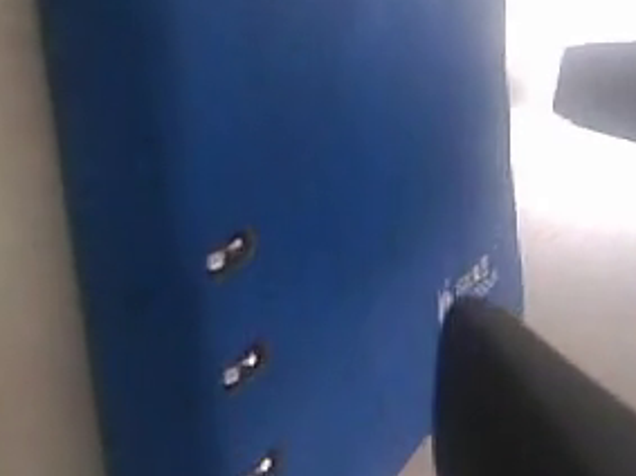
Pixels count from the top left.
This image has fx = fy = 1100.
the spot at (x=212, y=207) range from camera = 0.166 meters
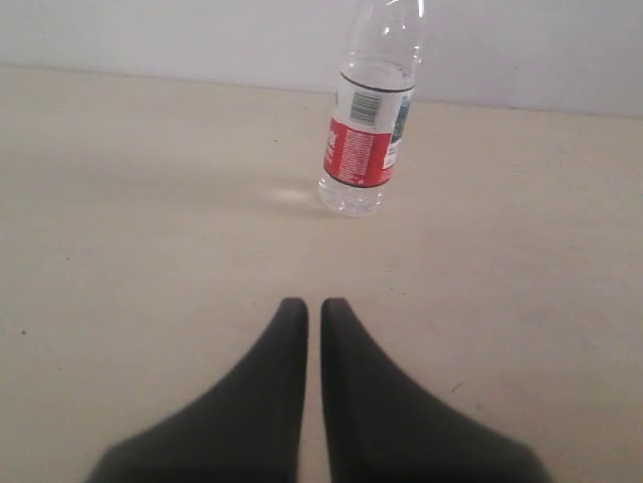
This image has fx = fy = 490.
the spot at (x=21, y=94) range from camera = 0.535 meters
